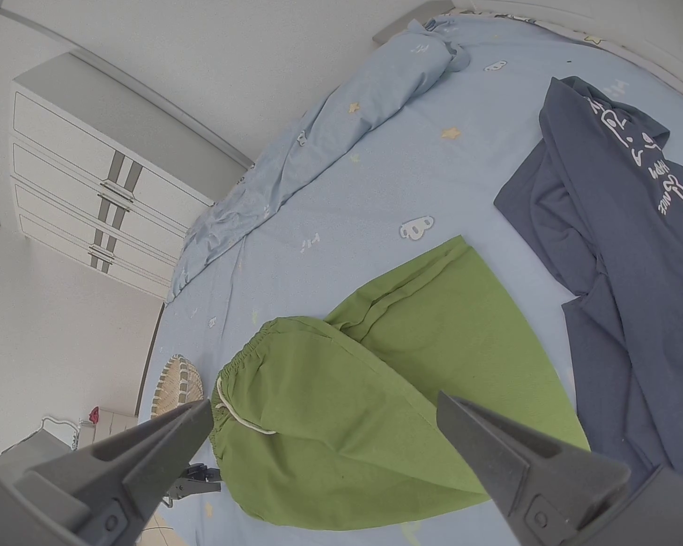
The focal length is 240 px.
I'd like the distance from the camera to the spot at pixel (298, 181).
62.2 cm.

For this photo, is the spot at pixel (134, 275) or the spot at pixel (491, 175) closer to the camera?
The spot at pixel (491, 175).

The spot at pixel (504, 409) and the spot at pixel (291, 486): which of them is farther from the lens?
The spot at pixel (291, 486).

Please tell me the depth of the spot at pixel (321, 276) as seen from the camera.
41.8 cm.

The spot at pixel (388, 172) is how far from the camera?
43.0 cm.

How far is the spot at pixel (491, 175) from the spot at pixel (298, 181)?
47.2 cm.

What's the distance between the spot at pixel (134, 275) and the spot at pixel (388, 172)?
236.1 cm.

